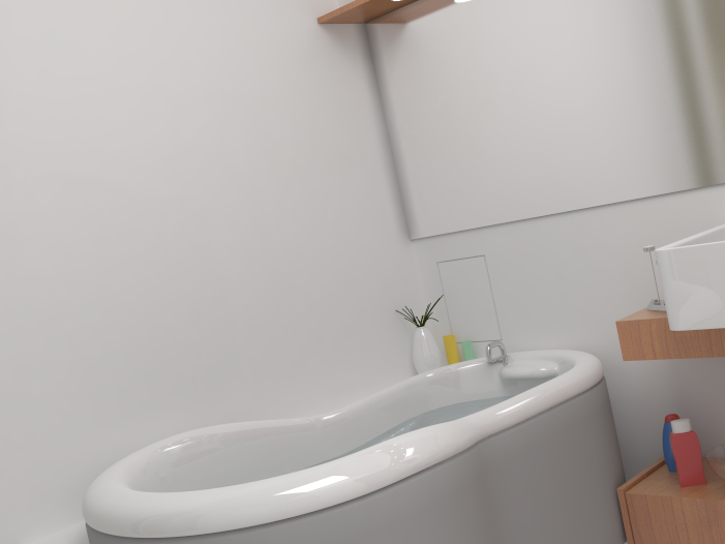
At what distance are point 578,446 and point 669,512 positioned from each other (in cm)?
33

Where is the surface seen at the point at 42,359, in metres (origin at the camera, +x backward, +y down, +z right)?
(-2.57, 0.25, -0.91)

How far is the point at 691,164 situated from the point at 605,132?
1.00 ft

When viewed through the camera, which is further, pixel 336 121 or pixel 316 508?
pixel 336 121

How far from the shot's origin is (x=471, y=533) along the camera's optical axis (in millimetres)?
2248

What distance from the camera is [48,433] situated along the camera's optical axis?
8.38ft

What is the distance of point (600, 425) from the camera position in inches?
114

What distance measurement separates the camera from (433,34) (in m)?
3.47

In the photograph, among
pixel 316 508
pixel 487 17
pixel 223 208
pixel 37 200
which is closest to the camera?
pixel 316 508

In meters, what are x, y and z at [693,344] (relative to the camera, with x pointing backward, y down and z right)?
(-2.63, 0.21, 0.93)

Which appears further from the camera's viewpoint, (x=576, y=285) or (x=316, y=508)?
(x=576, y=285)

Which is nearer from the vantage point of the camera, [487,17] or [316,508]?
[316,508]

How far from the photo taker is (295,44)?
11.2 ft

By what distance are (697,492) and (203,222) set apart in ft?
5.71

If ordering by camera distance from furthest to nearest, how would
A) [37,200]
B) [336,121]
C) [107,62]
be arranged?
[336,121]
[107,62]
[37,200]

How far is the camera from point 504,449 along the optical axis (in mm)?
2571

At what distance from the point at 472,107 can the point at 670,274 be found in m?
1.22

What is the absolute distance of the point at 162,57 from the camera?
297 cm

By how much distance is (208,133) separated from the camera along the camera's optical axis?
10.1ft

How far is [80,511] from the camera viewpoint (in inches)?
102

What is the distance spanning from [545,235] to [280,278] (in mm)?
957

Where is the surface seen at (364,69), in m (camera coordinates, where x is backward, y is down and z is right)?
(-3.65, -0.80, 0.01)

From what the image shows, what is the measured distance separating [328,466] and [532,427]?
2.80 feet
